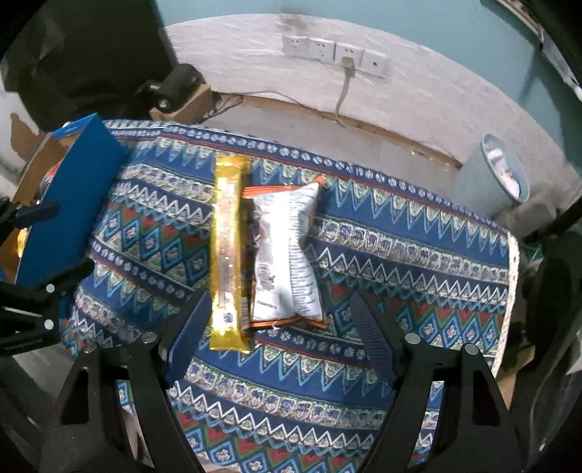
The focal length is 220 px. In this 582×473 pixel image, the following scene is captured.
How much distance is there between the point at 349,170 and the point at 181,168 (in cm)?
22.2

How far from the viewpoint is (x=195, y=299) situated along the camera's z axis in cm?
9.5

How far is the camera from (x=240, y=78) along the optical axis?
0.73m

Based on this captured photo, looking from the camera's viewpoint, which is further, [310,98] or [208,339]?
[310,98]

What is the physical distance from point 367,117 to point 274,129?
13.94 inches

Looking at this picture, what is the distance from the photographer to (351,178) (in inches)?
10.00

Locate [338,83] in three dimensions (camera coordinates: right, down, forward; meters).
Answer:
(0.194, -0.515, 0.620)

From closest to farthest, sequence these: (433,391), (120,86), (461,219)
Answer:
(433,391), (461,219), (120,86)

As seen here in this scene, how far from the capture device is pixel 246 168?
0.854ft

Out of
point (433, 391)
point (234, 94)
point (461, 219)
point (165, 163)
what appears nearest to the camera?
point (433, 391)

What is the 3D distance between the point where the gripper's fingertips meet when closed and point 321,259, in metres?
0.13

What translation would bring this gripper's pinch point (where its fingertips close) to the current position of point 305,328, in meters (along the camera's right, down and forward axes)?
(0.025, 0.063, 0.098)

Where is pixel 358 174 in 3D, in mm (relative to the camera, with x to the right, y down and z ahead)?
(92, -74, 253)

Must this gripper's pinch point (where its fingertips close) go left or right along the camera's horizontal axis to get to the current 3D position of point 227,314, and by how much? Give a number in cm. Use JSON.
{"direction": "left", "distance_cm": 5.3}

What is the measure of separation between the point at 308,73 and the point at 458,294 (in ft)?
2.51

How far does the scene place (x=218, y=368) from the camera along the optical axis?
0.21 meters

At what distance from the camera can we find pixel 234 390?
197 millimetres

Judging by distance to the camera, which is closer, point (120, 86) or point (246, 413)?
point (246, 413)

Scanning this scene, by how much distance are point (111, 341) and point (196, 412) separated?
143 mm

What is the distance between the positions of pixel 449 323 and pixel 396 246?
12.4 centimetres

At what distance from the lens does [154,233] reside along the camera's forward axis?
255mm

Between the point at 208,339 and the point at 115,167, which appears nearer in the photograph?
the point at 208,339

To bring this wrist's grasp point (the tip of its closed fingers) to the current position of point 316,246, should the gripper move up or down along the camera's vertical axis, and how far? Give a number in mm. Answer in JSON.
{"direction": "up", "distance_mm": 25}

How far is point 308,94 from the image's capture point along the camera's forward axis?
710 mm

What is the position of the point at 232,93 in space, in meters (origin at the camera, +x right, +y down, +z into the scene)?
(-0.212, -0.617, 0.820)

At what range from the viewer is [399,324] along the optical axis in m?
0.22

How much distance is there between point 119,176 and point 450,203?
50.5 cm
